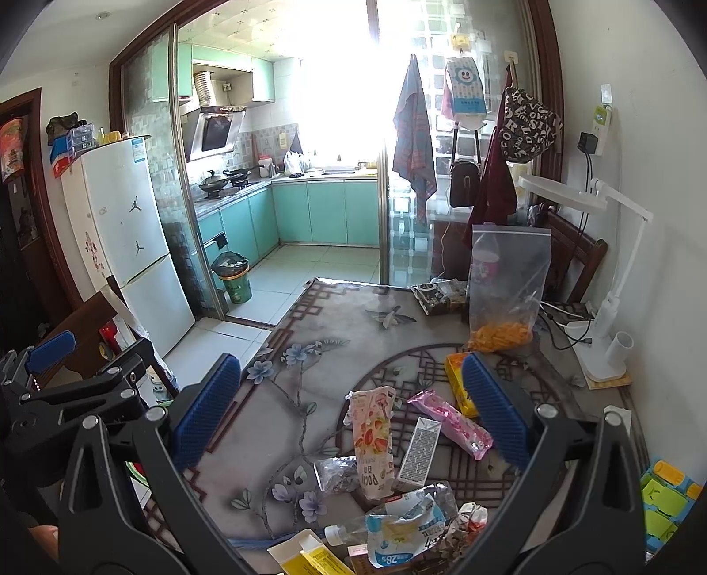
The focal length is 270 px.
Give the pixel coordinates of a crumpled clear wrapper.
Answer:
(338, 473)

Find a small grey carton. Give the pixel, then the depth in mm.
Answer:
[419,456], 309 mm

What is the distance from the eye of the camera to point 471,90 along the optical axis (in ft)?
2.451

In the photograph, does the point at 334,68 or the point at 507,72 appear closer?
the point at 507,72

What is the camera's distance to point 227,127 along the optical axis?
2.328 metres

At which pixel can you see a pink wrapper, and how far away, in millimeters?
(451,425), 362 millimeters

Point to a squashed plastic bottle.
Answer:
[356,531]

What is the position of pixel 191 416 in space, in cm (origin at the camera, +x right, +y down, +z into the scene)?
(-5.5, 4.7, 7.2)

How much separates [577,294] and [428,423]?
0.662m

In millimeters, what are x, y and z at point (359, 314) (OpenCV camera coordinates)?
(18, 94, 692)

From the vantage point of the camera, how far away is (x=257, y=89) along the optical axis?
2434 mm

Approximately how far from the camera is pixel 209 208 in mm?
1958

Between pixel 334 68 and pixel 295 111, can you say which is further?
pixel 295 111

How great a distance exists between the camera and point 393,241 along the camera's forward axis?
1.278 m

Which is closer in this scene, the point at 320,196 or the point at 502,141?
the point at 502,141

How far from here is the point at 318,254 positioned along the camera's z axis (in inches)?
110.61

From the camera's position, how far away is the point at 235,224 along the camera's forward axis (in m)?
2.301

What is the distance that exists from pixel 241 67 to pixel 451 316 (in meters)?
3.079

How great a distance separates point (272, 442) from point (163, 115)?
190.5 centimetres

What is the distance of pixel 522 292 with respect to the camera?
50.2 centimetres

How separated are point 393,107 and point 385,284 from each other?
840 mm

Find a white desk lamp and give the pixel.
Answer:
[606,310]

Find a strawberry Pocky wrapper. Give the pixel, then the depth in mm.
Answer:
[371,442], 310 mm
